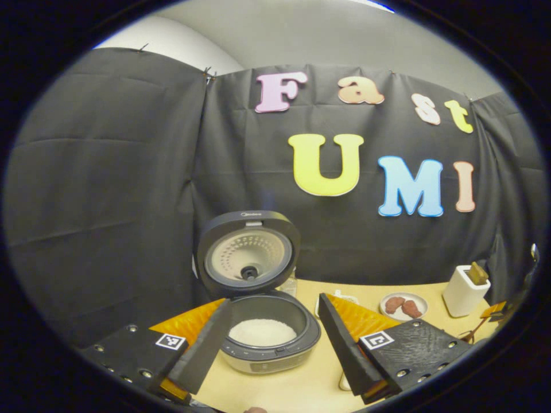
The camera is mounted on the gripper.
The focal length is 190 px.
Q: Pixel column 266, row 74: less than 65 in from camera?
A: yes
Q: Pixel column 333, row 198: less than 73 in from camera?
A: yes
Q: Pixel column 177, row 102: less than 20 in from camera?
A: no
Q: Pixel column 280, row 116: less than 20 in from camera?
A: no
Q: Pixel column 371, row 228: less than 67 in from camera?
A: yes
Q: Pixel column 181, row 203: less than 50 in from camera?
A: yes
